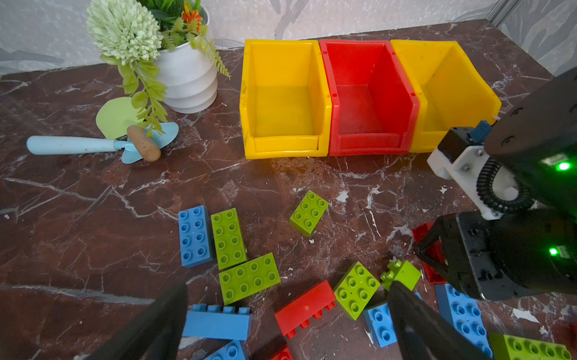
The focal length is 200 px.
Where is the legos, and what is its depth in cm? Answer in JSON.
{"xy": [246, 277], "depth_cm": 22.8}
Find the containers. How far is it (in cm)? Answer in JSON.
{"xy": [368, 145], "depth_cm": 29.5}
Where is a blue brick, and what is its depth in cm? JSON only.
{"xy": [218, 324], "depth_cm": 19.7}
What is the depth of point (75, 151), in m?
0.296
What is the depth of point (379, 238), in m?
0.272
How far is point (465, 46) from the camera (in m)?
0.482
